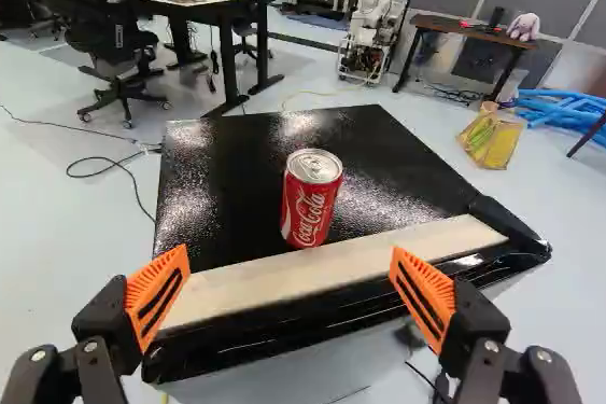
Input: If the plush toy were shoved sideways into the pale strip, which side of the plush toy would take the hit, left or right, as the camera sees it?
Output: left
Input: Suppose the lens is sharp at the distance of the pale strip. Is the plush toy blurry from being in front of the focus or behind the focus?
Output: behind the focus
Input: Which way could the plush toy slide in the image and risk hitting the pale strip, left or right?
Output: left
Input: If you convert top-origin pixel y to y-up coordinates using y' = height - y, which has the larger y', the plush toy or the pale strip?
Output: the plush toy
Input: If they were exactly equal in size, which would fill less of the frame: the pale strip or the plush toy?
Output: the plush toy
